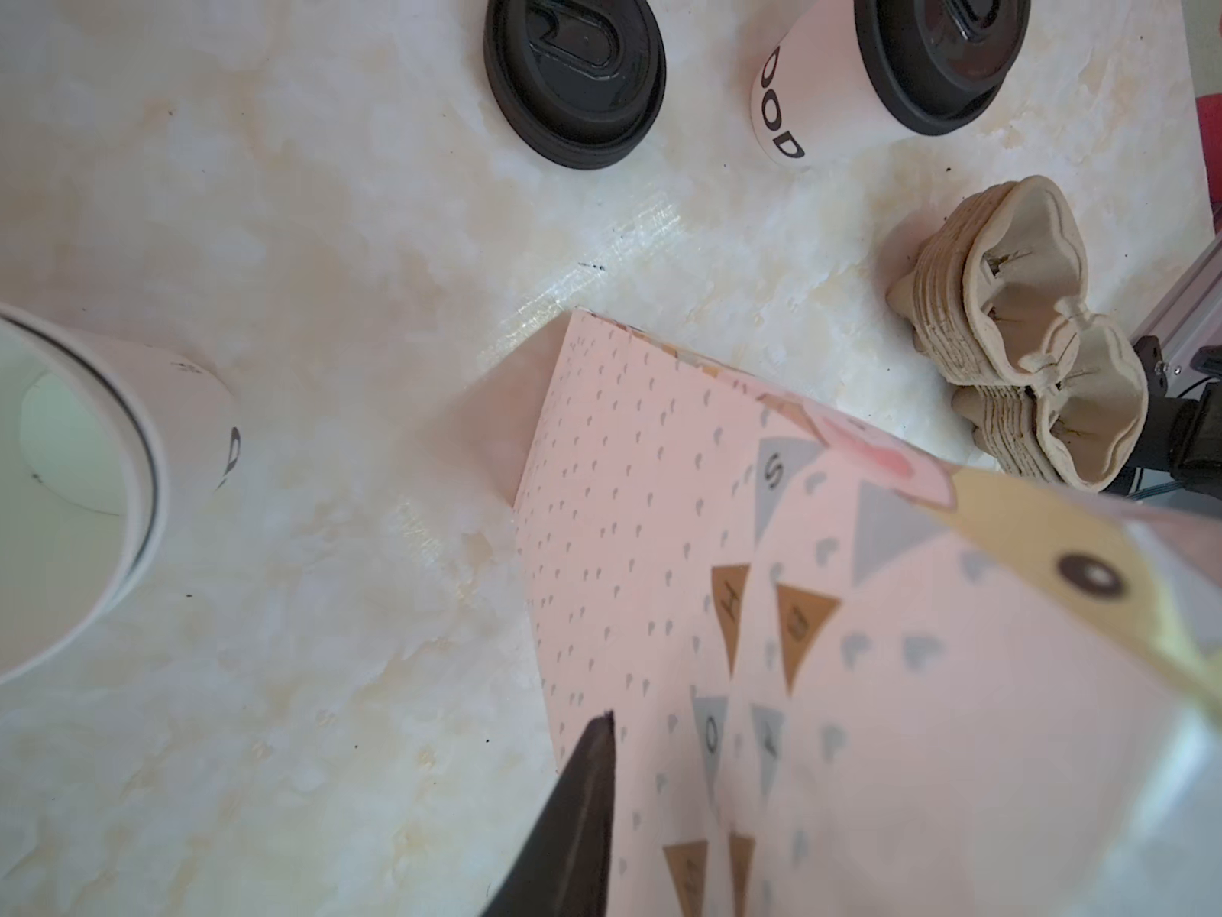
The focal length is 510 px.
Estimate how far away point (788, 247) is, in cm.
33.5
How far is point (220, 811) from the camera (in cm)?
25.2
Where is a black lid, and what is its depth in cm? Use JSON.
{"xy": [938, 49], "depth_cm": 20.9}
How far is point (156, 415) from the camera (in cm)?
14.0
